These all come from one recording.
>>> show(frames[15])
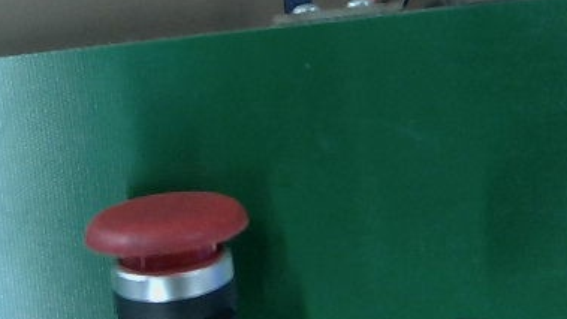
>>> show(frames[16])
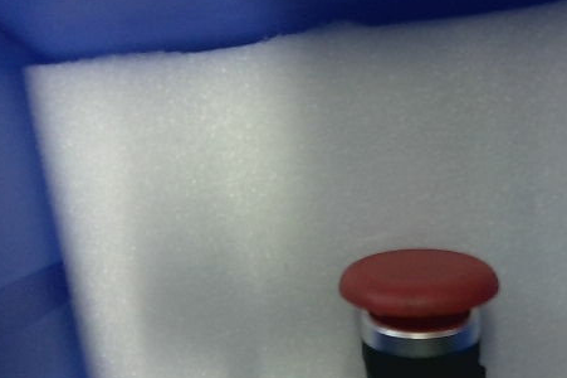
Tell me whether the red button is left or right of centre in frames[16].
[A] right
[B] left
A
